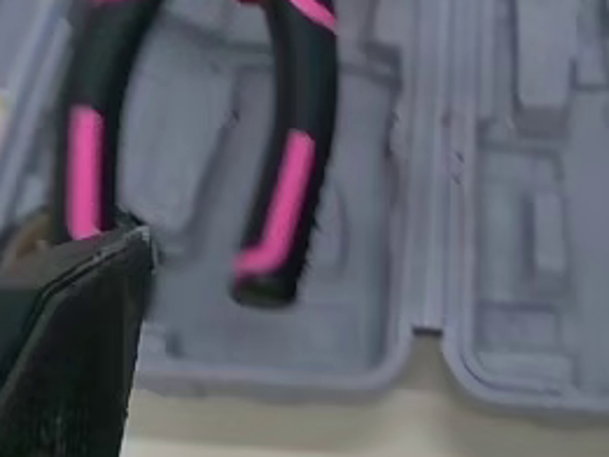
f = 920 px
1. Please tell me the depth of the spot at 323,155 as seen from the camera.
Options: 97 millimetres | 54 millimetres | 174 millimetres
174 millimetres
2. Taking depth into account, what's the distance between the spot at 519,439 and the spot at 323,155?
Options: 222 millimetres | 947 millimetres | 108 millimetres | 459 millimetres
108 millimetres
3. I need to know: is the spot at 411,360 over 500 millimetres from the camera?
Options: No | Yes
No
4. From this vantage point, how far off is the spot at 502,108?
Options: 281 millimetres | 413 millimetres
281 millimetres
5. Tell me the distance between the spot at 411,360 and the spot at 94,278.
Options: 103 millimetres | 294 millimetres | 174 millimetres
174 millimetres
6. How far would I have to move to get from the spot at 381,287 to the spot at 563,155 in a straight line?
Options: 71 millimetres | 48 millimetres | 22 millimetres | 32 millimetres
71 millimetres
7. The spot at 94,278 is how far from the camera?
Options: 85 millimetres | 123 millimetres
85 millimetres
